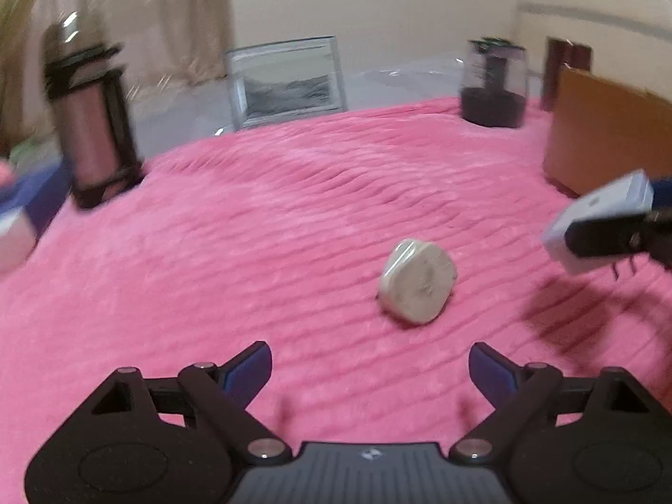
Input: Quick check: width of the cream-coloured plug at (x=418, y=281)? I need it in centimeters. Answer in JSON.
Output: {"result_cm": 5}
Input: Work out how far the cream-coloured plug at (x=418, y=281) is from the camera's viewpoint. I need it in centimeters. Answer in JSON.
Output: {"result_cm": 22}
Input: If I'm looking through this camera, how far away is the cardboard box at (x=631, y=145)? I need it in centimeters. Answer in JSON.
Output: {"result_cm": 25}
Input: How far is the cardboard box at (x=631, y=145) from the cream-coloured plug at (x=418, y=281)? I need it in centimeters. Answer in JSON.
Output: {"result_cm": 25}
